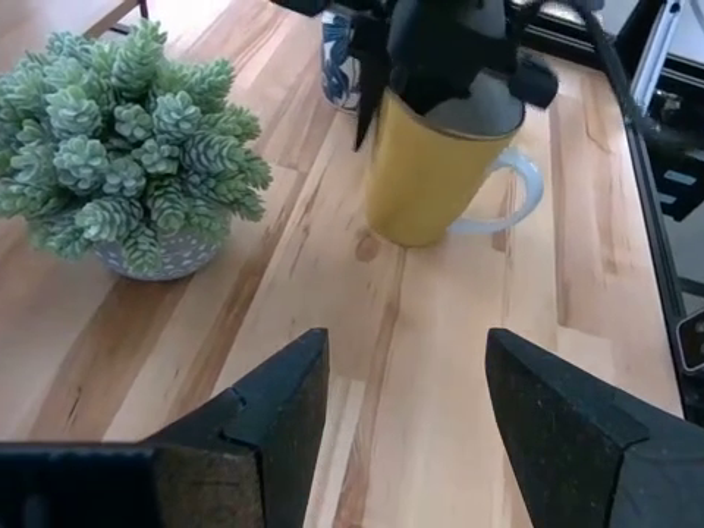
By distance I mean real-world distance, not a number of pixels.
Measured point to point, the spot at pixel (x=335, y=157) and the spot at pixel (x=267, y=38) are 0.195 metres apart.
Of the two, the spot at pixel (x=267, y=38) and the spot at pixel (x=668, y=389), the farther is the spot at pixel (x=267, y=38).
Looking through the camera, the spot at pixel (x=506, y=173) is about 0.454 metres away.
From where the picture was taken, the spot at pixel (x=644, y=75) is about 0.566 metres away.
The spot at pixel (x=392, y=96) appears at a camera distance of 0.284 metres.
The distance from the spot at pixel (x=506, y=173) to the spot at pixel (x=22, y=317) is 0.402 metres.
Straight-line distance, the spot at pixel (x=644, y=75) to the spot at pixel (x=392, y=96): 0.457 metres.
